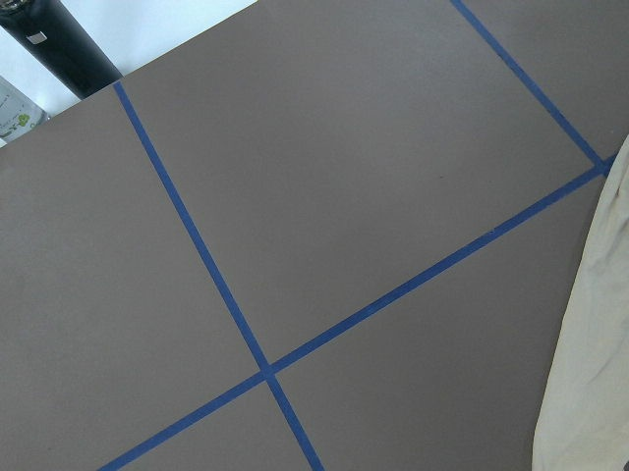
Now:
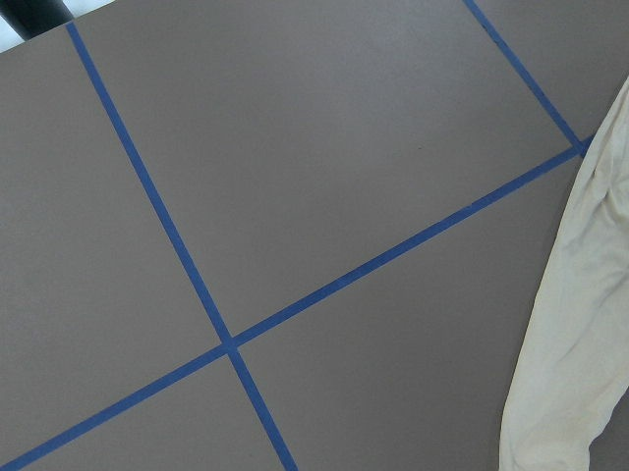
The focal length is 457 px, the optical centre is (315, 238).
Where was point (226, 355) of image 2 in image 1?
[265, 381]
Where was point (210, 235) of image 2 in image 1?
[247, 270]
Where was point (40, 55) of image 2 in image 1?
[92, 113]
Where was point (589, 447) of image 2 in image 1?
[623, 469]
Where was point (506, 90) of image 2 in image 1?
[525, 115]
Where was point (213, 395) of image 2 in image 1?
[254, 419]
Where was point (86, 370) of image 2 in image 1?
[141, 397]
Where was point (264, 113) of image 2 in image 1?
[292, 153]
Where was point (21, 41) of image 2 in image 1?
[76, 101]
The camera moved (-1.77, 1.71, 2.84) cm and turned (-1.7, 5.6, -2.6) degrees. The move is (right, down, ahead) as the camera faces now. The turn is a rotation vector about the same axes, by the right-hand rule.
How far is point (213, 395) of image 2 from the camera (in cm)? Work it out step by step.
Same point in image 1: (254, 419)
Lens distortion: small
Corrected for the turn = (254, 419) rotated by (1.7, -5.6, 2.6) degrees = (201, 403)
Disparity in x = 201 - 213 = -12 px
Pixels from centre = 201 - 315 = -114 px
Depth = (focal length · move right - pixels from centre · move ahead) / disparity = (457 · (-1.77) - (-114) · 2.84) / (-12) = (-808.89 - (-323.76)) / (-12) = -485.13 / (-12) = 40.4 cm
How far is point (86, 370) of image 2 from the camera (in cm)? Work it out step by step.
Same point in image 1: (141, 397)
Lens distortion: small
Corrected for the turn = (141, 397) rotated by (1.7, -5.6, 2.6) degrees = (83, 379)
Disparity in y = 379 - 370 = 9 px, too small to triangulate
Depth ≈ 41.2 cm
